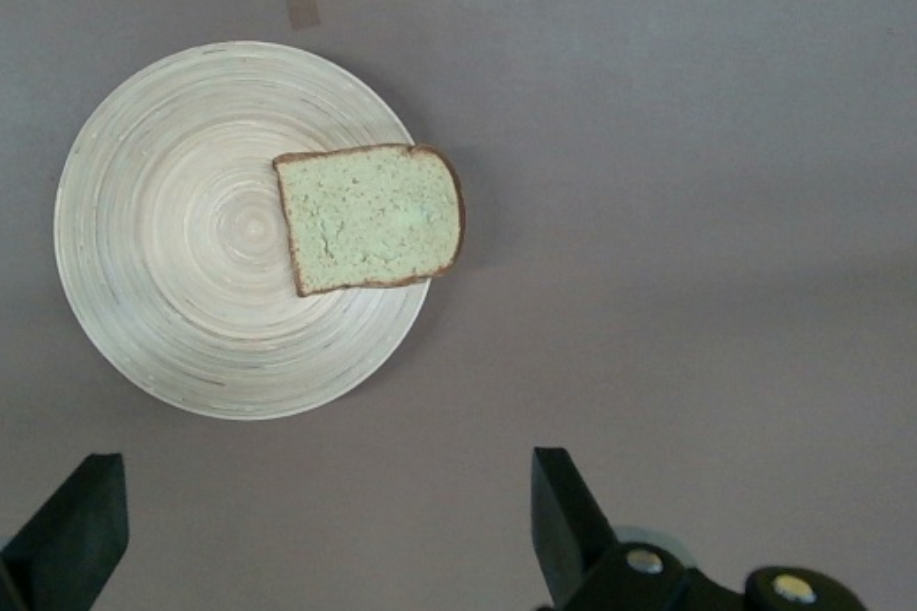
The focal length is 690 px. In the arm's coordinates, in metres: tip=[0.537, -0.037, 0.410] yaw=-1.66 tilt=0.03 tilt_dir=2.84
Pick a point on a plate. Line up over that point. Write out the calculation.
Plate: at (158, 232)
Spot straight below the gripper: (366, 226)
Gap right in the picture: about -0.173 m
Gap up in the picture: about -0.006 m
Picture right, in the arm's axes = (cos(yaw), sin(yaw)) = (cos(-1.66), sin(-1.66)) = (-0.089, -0.996)
Picture up, in the arm's axes = (-sin(yaw), cos(yaw)) = (0.996, -0.089)
Move = gap right * picture right + gap up * picture up = -0.173 * (-0.089, -0.996) + (-0.006) * (0.996, -0.089) = (0.009, 0.173) m
New position = tip + move = (0.537, -0.037) + (0.009, 0.173) = (0.546, 0.136) m
Distance to move = sqrt(0.009^2 + 0.173^2) = 0.173 m
Lined up already (within 0.02 m)? 0.173 >= 0.02, so no
